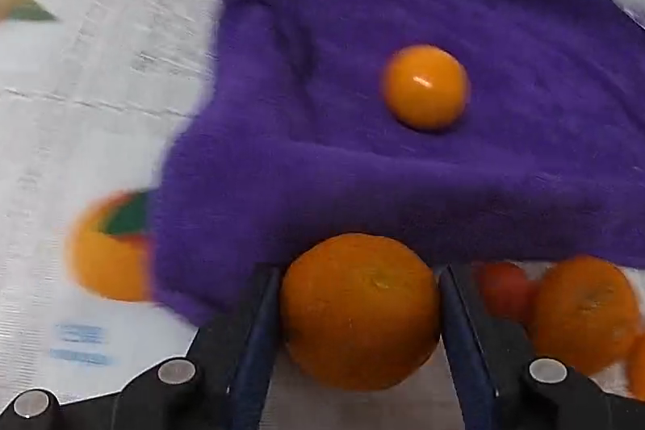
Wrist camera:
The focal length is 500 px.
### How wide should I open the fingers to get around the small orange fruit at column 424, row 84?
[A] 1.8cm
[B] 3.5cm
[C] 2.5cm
[B] 3.5cm

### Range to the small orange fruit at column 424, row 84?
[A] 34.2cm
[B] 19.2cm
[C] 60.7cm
[B] 19.2cm

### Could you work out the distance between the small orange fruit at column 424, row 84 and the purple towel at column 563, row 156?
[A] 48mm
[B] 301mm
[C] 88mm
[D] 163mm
[C] 88mm

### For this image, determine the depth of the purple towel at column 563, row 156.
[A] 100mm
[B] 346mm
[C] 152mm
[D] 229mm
[D] 229mm

